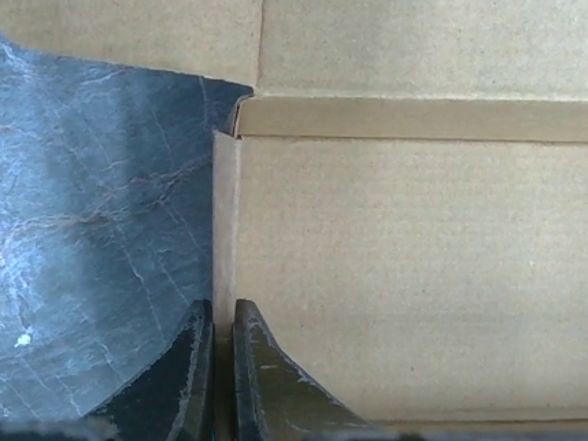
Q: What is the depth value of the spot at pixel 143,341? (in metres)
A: Around 0.169 m.
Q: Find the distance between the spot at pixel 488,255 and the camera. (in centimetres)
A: The spot at pixel 488,255 sits about 18.5 cm away.
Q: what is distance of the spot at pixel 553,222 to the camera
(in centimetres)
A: Close to 18.7 cm.
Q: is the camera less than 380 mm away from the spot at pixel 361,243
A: yep
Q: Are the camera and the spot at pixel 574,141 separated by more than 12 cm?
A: yep
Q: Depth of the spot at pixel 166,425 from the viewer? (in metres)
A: The spot at pixel 166,425 sits about 0.073 m away.
